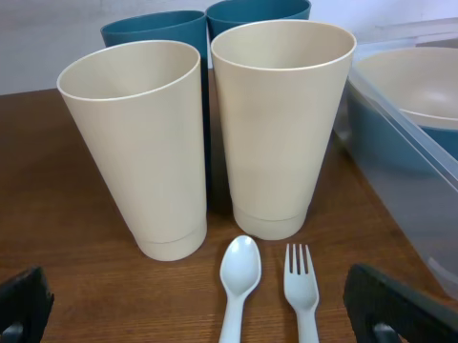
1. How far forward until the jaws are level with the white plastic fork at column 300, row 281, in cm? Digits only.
11.1
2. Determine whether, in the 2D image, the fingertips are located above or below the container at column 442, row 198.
below
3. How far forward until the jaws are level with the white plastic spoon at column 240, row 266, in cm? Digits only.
12.6
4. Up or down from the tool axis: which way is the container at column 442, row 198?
down
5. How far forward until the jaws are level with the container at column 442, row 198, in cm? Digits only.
10.8
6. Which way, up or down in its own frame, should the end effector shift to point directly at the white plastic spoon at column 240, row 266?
down
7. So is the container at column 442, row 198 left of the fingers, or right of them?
right
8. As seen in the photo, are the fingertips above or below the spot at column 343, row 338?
above
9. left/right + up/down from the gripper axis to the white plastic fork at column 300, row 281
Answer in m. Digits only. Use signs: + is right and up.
[0.079, -0.113]
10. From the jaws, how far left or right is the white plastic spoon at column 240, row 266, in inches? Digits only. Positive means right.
1.3
